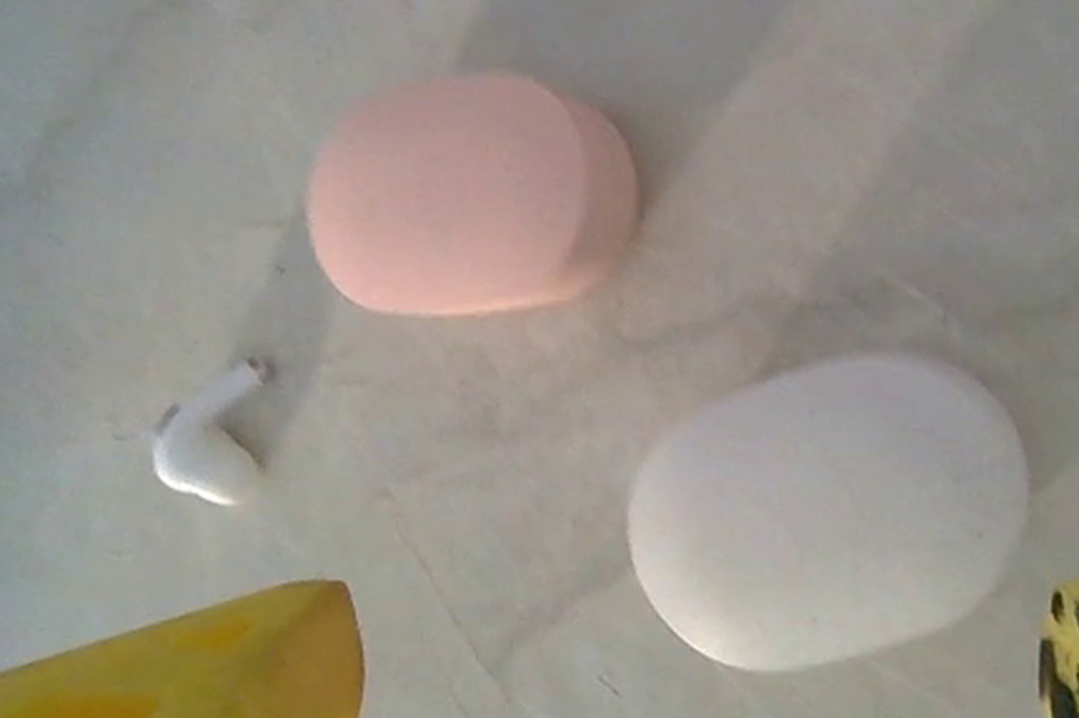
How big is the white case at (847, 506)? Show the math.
Real size ≈ 6.0 cm
Edges: (636, 577), (1023, 448)
Size in pixels = sqrt((1023 - 636)^2 + (577 - 448)^2) = 408 px
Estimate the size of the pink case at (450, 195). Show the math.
Real size ≈ 6.1 cm
Edges: (306, 209), (640, 178)
Size in pixels = sqrt((640 - 306)^2 + (209 - 178)^2) = 335 px
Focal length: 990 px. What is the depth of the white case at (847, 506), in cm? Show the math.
Depth = focal length * real size / size in pixels = 990 * 6.0 / 408 = 14.6 cm
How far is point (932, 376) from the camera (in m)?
0.135
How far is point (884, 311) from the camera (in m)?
0.161
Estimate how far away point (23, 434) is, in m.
0.250
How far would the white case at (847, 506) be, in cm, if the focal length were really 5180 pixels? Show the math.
Depth = focal length * real size / size in pixels = 5180 * 6.0 / 408 = 76.2 cm
